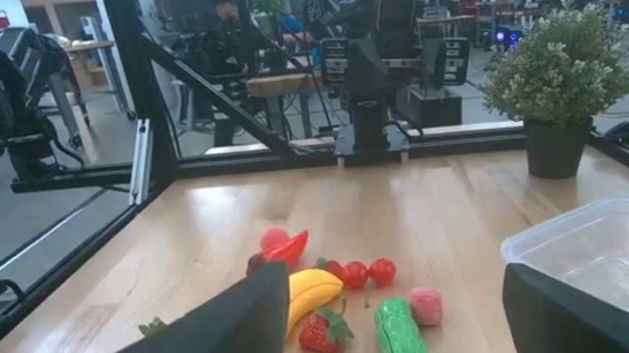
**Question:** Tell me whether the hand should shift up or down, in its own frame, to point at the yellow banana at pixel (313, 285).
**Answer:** down

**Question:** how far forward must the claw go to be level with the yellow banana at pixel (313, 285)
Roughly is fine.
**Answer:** 24 cm

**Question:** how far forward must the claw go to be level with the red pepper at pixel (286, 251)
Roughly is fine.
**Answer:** 31 cm

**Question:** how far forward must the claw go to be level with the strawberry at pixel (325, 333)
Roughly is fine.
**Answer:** 18 cm

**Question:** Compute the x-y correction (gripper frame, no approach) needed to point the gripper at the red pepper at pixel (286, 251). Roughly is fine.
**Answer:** 8 cm to the left and 14 cm down

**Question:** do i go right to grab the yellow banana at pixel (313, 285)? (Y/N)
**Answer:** N

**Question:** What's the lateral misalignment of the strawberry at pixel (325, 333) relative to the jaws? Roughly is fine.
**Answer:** 4 cm to the left

